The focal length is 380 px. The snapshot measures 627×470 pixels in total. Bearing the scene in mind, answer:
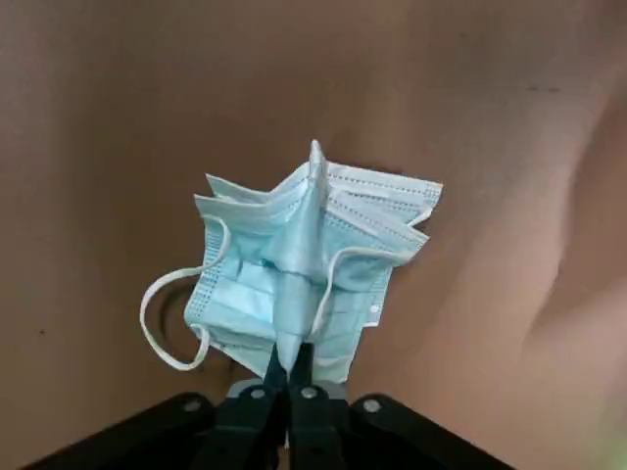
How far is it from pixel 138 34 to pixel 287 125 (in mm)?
68

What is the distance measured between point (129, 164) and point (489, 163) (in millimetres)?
172

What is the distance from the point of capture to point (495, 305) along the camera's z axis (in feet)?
0.741

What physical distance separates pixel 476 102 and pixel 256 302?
138mm

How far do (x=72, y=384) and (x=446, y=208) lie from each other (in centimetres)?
21.9

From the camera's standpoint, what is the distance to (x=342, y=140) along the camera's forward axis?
6.94 inches

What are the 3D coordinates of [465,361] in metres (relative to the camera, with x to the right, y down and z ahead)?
(0.093, 0.075, 0.235)

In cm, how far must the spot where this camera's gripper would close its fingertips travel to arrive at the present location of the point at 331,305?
3.3

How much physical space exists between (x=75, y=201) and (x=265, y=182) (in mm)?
84

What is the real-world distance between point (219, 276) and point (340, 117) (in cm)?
8.8

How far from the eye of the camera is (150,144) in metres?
0.163

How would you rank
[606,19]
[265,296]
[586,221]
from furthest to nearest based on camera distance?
[586,221], [606,19], [265,296]

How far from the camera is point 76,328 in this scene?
18.9cm

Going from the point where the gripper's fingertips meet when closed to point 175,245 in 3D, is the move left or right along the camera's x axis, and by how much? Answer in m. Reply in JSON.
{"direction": "left", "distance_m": 0.058}

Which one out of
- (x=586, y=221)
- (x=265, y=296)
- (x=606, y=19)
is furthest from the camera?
(x=586, y=221)

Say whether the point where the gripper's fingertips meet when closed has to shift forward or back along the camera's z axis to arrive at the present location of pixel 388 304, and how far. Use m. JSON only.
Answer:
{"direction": "forward", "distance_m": 0.056}

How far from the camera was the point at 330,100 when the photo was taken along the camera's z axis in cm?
16.9

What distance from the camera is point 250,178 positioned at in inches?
6.92

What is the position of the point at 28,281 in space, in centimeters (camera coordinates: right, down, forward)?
(-13.4, 1.9, 17.7)

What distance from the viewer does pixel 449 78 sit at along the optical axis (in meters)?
0.174

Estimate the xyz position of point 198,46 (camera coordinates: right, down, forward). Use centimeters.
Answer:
(-4.7, -7.9, 15.3)

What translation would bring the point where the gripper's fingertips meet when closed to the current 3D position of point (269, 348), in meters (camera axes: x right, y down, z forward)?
(-0.011, -0.006, 0.003)

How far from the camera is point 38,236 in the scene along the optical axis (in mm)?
170

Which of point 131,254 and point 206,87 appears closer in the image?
point 206,87

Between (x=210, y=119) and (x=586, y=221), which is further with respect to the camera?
(x=586, y=221)

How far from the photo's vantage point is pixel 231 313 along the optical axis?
6.16 inches

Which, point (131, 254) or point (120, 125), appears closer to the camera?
point (120, 125)
